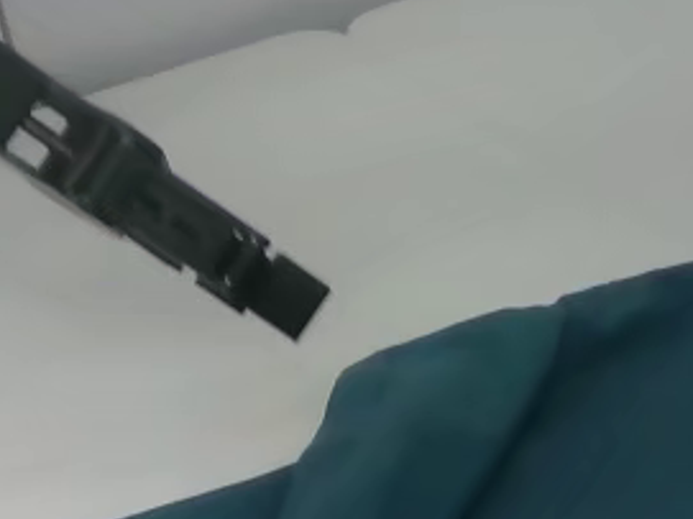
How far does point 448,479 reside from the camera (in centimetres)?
47.7

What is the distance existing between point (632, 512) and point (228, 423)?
0.145 meters

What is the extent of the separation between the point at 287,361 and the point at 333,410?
0.051 m

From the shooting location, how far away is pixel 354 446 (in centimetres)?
49.1

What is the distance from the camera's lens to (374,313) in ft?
1.888

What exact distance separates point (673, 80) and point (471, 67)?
10.0 centimetres

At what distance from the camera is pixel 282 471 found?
0.486 metres

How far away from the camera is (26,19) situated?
75.4cm

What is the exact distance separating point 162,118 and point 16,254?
13.1 cm

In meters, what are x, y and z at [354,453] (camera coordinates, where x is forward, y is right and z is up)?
(0.488, 0.002, -0.062)

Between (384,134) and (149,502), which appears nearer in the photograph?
(149,502)

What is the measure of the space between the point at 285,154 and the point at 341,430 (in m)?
0.232

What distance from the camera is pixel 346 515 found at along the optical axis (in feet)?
1.532

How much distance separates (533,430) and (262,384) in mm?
103

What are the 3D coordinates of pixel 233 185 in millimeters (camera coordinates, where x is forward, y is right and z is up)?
(682, -49, 33)

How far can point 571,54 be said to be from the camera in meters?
0.756

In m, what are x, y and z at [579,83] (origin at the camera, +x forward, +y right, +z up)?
(0.728, 0.109, 0.082)

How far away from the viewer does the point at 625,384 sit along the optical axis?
51.1 cm

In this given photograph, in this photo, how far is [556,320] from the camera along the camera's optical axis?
53.8 cm
